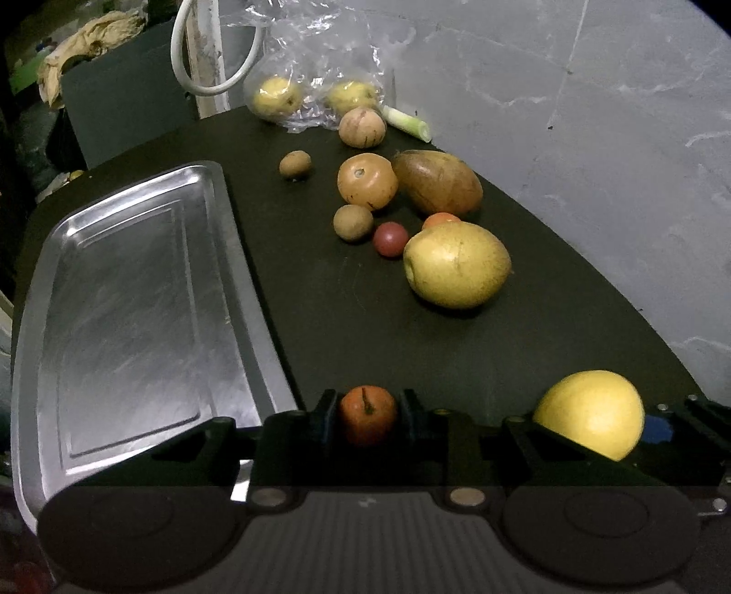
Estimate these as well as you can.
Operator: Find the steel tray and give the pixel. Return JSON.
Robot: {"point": [128, 311]}
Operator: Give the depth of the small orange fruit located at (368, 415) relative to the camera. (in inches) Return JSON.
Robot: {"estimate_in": 5.2}
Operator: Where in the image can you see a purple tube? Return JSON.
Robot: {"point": null}
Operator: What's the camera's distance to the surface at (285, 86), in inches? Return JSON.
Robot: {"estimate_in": 12.4}
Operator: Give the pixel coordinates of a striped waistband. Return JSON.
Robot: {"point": null}
